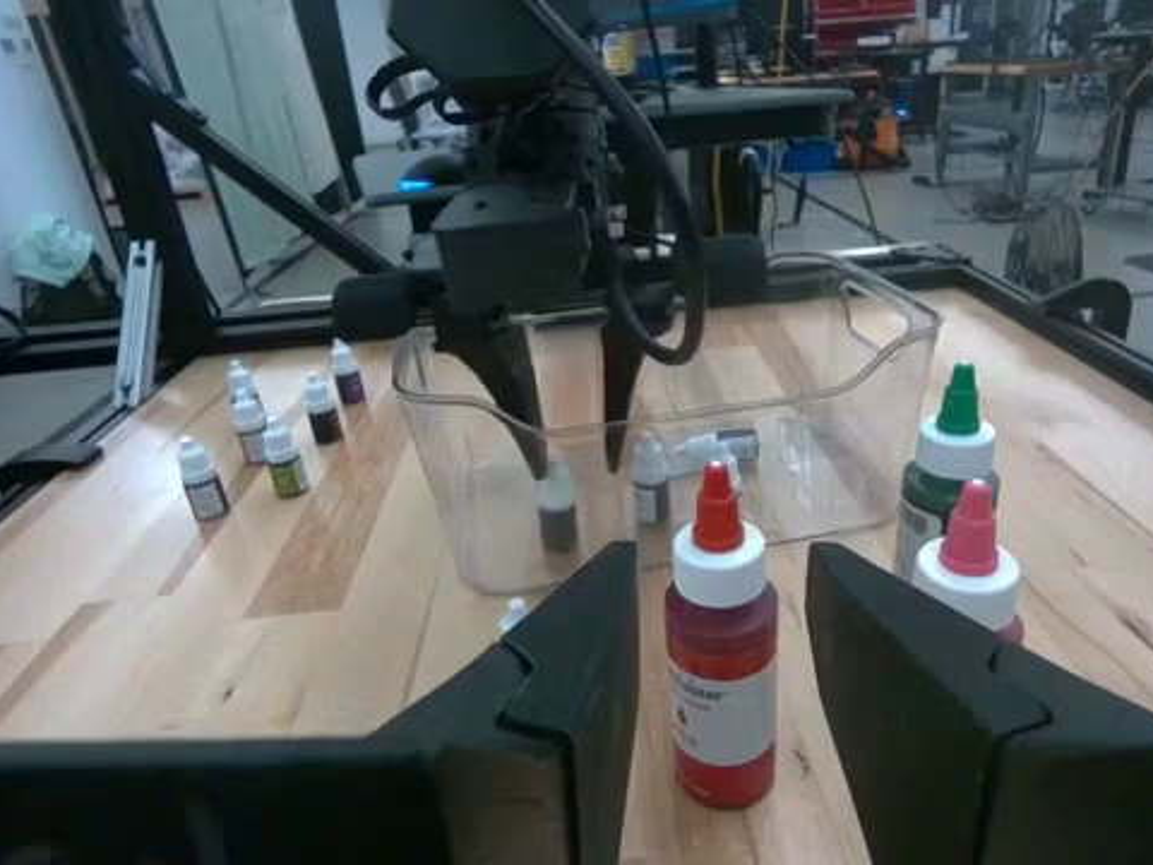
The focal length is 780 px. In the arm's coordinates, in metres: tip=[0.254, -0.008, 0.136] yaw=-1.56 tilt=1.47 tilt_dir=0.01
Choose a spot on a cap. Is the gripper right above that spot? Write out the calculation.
Cap: pixel (969, 551)
Where the gripper would land: below the image
Error right in the image ≈ 0.077 m
Error up in the image ≈ 0.089 m
Image right, in the arm's axes = (cos(yaw), sin(yaw)) = (cos(-1.56), sin(-1.56)) = (0.011, -1.000)
Image up, in the arm's axes = (-sin(yaw), cos(yaw)) = (1.000, 0.011)
Move = error right * image right + error up * image up = 0.077 * (0.011, -1.000) + 0.089 * (1.000, 0.011) = (0.090, -0.076) m
Target = tip + move = (0.254, -0.008) + (0.090, -0.076) = (0.344, -0.084) m
Length of the move = sqrt(0.090^2 + (-0.076)^2) = 0.118 m
Lined up (within 0.02 m)? 0.118 >= 0.02, so no
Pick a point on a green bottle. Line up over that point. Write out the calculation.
Green bottle: pixel (959, 436)
Where the gripper would land: below the image
Error right in the image ≈ 0.102 m
Error up in the image ≈ 0.163 m
Image right, in the arm's axes = (cos(yaw), sin(yaw)) = (cos(-1.56), sin(-1.56)) = (0.011, -1.000)
Image up, in the arm's axes = (-sin(yaw), cos(yaw)) = (1.000, 0.011)
Move = error right * image right + error up * image up = 0.102 * (0.011, -1.000) + 0.163 * (1.000, 0.011) = (0.164, -0.100) m
Target = tip + move = (0.254, -0.008) + (0.164, -0.100) = (0.418, -0.108) m
Length of the move = sqrt(0.164^2 + (-0.100)^2) = 0.192 m
Lined up to begin with (within 0.02 m)? 0.192 >= 0.02, so no
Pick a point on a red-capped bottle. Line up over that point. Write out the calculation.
Red-capped bottle: pixel (724, 599)
Where the gripper would land: below the image
Error right in the image ≈ 0.010 m
Error up in the image ≈ 0.087 m
Image right, in the arm's axes = (cos(yaw), sin(yaw)) = (cos(-1.56), sin(-1.56)) = (0.011, -1.000)
Image up, in the arm's axes = (-sin(yaw), cos(yaw)) = (1.000, 0.011)
Move = error right * image right + error up * image up = 0.010 * (0.011, -1.000) + 0.087 * (1.000, 0.011) = (0.087, -0.009) m
Target = tip + move = (0.254, -0.008) + (0.087, -0.009) = (0.341, -0.017) m
Length of the move = sqrt(0.087^2 + (-0.009)^2) = 0.087 m
Lined up to begin with (within 0.02 m)? 0.087 >= 0.02, so no
